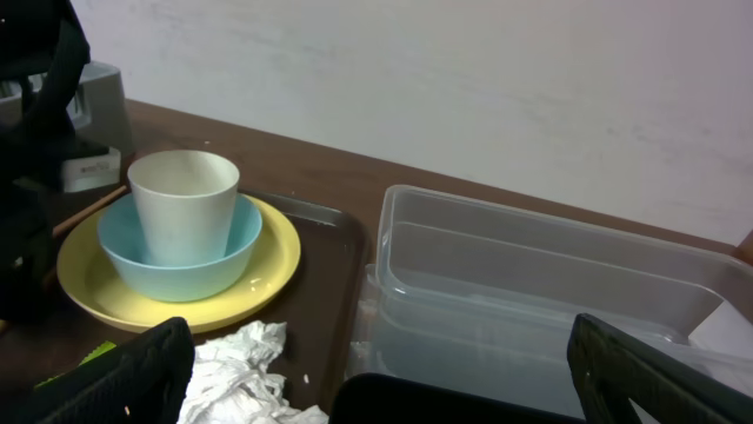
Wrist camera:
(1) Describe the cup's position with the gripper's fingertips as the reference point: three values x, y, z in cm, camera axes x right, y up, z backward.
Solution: (-15.0, 5.8, -20.7)
